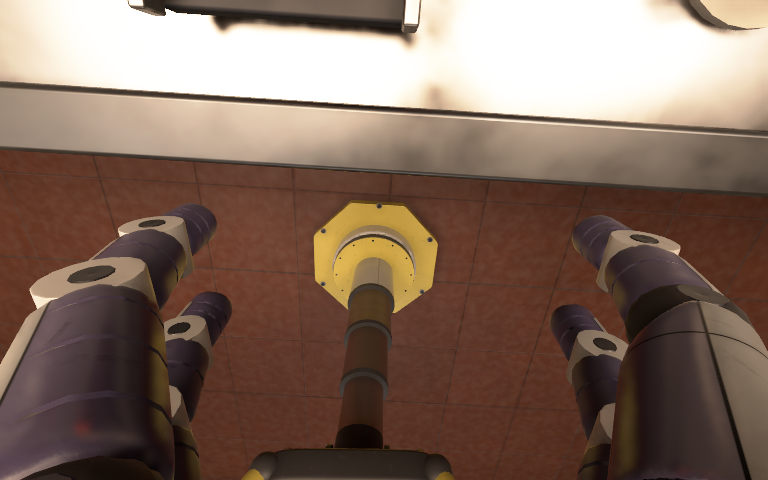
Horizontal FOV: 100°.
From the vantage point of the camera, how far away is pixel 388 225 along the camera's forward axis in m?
1.425

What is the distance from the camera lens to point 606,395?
0.455 feet

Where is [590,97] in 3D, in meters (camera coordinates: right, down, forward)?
(0.165, -0.114, 0.258)

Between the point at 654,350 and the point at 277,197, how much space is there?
1.467 metres

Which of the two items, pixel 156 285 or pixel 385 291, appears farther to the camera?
pixel 385 291

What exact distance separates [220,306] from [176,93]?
6.34 inches

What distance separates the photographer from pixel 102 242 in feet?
5.020

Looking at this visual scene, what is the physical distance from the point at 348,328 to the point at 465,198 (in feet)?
2.535

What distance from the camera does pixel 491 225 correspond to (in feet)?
4.815

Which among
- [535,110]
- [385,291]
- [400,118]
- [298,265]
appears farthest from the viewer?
[298,265]

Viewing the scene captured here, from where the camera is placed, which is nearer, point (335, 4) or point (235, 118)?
point (335, 4)

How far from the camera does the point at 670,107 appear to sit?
260 millimetres

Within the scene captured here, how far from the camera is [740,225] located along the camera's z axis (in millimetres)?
1451

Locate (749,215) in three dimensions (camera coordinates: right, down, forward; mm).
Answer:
(1615, -108, 1431)

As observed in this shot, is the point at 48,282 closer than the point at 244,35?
Yes

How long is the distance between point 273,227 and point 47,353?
4.875 feet

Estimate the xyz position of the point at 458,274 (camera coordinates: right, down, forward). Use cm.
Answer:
(36.2, 16.8, 157.3)

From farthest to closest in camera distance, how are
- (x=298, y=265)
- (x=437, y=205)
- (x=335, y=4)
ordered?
(x=298, y=265)
(x=437, y=205)
(x=335, y=4)

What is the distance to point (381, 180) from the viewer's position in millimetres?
1391

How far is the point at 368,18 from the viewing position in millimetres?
207

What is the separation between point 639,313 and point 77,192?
197.0 centimetres

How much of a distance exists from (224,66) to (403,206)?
1.155m

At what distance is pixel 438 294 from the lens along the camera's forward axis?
1.621 m
